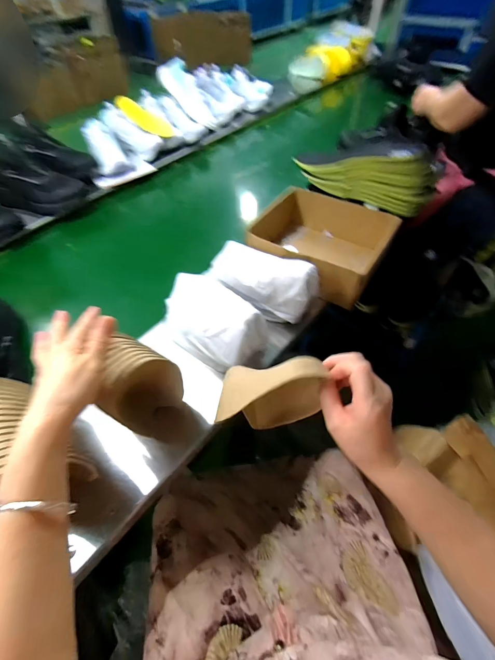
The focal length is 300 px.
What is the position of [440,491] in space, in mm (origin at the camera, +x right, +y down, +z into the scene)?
(193, 161, 295)

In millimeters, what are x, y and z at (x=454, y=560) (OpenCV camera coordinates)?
(194, 216, 276)

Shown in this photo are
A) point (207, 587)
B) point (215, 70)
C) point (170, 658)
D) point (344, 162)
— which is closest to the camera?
point (170, 658)

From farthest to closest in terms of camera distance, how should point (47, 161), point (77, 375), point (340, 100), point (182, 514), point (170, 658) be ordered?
point (340, 100), point (47, 161), point (182, 514), point (170, 658), point (77, 375)

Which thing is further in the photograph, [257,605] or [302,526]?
[302,526]

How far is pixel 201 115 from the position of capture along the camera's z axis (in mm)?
1079

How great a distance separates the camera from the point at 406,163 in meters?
0.594

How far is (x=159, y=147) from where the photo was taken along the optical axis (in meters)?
0.974

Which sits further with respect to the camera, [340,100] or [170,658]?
[340,100]

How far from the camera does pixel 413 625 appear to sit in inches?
15.80

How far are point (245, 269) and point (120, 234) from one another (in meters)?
0.521

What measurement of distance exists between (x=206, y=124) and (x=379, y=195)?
782 mm

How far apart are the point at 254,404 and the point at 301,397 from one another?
0.078m

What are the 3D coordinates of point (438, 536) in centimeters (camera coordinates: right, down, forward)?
(18.3, 19.9, 28.3)

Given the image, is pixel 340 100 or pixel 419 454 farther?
pixel 340 100

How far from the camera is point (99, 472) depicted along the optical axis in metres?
0.447

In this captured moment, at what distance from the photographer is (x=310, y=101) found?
1556 mm

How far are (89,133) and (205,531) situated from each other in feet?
3.655

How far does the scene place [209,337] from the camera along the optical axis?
49.3cm

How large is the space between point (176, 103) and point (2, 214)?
68.7 centimetres

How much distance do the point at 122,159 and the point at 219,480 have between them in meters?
1.002

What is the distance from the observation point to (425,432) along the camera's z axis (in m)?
0.716

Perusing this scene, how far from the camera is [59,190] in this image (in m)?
0.824
